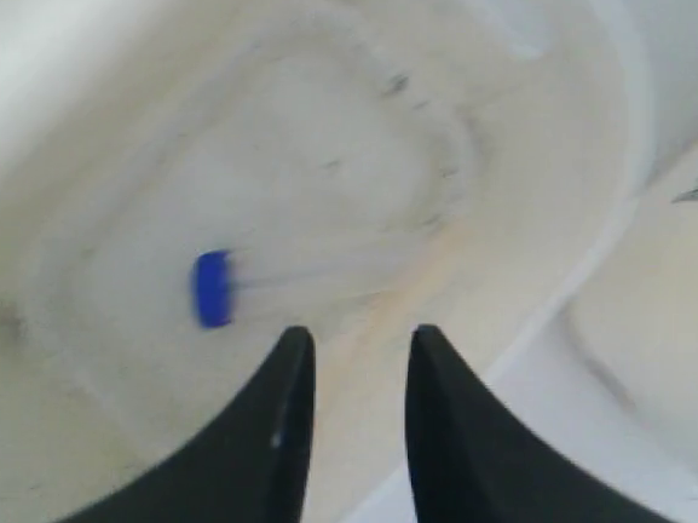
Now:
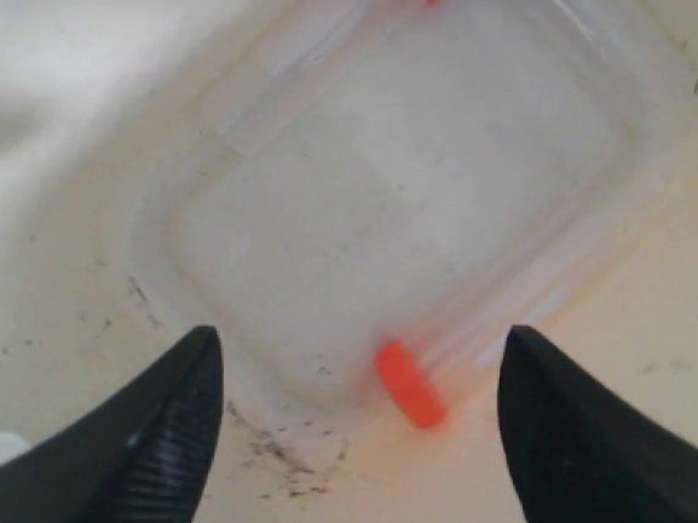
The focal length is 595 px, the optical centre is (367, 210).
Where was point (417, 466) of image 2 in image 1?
out of view
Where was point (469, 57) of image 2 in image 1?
out of view
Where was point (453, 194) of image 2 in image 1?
out of view
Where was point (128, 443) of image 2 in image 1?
on the gripper
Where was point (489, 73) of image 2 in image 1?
out of view
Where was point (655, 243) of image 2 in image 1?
out of view
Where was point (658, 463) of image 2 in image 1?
on the gripper
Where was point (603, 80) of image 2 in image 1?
out of view
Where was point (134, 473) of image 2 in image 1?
on the gripper
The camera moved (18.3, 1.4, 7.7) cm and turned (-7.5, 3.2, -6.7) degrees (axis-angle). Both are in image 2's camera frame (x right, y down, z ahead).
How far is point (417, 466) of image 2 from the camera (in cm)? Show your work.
In image 1: out of view, so can't triangulate
Depth by eye ~ 26.2 cm
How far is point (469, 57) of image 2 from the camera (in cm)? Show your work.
In image 1: out of view, so can't triangulate
Depth by eye ~ 23.7 cm
